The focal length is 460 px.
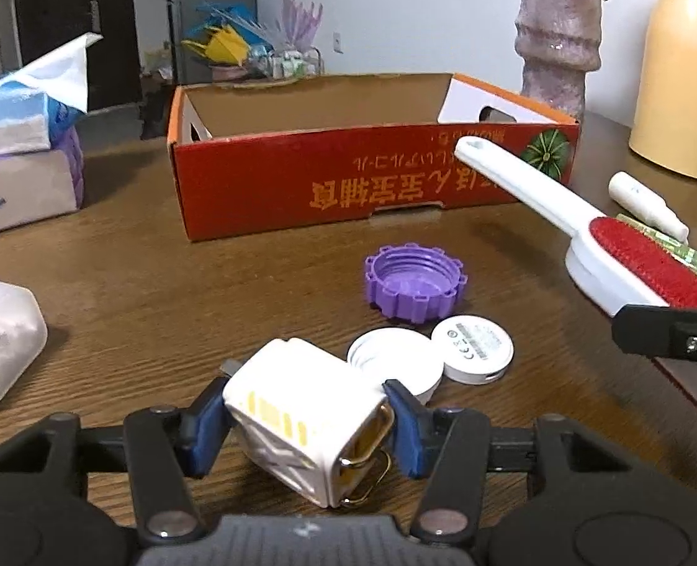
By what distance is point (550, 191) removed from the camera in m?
0.225

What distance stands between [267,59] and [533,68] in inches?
61.56

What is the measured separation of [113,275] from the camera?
0.885ft

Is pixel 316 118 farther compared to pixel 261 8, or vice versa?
pixel 261 8

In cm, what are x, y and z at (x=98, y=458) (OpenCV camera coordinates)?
(-5.6, 4.1, 9.0)

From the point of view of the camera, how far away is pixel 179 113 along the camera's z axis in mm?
338

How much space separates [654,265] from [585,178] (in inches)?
12.53

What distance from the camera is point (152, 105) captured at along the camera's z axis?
129.5 cm

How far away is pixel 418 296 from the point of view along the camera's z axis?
225 mm

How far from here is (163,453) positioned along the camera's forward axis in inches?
3.14

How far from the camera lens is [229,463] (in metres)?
0.167

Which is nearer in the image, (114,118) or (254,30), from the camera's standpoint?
(254,30)

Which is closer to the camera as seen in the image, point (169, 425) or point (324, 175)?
point (169, 425)

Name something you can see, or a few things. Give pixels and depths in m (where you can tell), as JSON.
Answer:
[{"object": "white cap", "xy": [396, 363], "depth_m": 0.195}, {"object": "yellow jug", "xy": [684, 72], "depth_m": 0.424}, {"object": "vase", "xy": [560, 35], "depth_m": 0.530}, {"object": "white disc", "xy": [478, 351], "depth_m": 0.211}, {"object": "white boxy plug adapter", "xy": [293, 395], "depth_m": 0.127}, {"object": "purple lid", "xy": [414, 283]}]

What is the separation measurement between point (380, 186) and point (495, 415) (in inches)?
7.36

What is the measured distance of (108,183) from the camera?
0.400 metres

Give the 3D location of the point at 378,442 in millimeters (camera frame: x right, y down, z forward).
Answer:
(9, 46, 129)

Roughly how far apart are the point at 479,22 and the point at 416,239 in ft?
3.360
